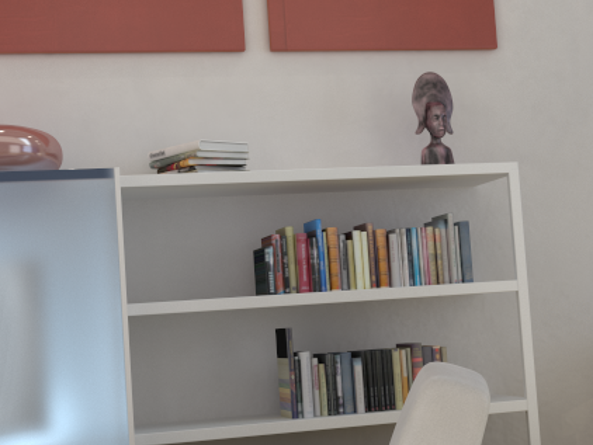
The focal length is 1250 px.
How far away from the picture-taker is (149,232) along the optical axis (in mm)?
4974

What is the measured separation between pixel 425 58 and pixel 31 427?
2311 millimetres

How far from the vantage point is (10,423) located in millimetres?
4124

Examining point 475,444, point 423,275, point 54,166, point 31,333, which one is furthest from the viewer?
point 423,275

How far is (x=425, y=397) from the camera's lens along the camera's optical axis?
9.56 ft

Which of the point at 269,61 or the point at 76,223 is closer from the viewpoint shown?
the point at 76,223

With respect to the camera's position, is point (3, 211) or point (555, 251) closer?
point (3, 211)

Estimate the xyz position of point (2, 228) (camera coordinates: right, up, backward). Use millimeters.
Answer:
(-979, -19, -4176)

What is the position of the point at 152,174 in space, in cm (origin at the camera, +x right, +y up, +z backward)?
(-52, 17, -454)

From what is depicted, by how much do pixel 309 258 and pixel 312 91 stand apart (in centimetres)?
84

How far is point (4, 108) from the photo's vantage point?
4.89 m

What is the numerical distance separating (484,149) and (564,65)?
1.80 feet

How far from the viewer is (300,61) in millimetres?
5191

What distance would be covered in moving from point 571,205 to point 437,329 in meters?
0.83

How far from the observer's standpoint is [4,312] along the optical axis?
163 inches

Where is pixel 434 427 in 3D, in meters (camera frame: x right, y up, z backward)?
(0.32, -0.48, -2.90)

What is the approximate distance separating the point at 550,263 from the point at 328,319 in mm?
1027

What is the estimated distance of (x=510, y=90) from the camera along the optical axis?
213 inches

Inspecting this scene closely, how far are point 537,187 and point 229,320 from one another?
1474 millimetres

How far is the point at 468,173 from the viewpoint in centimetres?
483

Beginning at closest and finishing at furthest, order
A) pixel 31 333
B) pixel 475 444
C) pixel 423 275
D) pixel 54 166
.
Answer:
pixel 475 444 < pixel 31 333 < pixel 54 166 < pixel 423 275

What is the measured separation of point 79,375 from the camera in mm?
4192

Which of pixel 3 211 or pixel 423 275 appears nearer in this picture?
pixel 3 211
